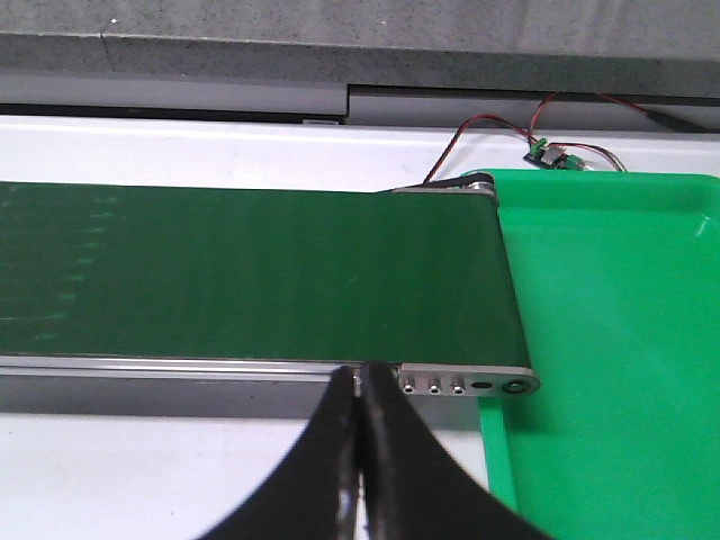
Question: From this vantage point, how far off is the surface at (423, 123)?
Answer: In camera coordinates, the surface at (423, 123) has a depth of 585 mm.

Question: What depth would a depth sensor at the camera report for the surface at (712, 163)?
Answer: From the lens, the surface at (712, 163) is about 552 mm away.

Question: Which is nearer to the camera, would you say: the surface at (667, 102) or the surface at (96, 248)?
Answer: Between the surface at (667, 102) and the surface at (96, 248), the one closer to the camera is the surface at (96, 248).

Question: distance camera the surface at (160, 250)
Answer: The image puts the surface at (160, 250) at a depth of 368 mm.

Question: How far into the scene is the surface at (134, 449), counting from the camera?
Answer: The surface at (134, 449) lies at roughly 346 mm from the camera.

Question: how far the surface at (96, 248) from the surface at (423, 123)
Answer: The segment joining the surface at (96, 248) and the surface at (423, 123) has a length of 353 mm.

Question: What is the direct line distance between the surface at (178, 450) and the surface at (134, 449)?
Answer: From the surface at (178, 450) to the surface at (134, 449) it is 27 mm.

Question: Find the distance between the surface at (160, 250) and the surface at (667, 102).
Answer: Between the surface at (160, 250) and the surface at (667, 102), the distance is 508 mm.

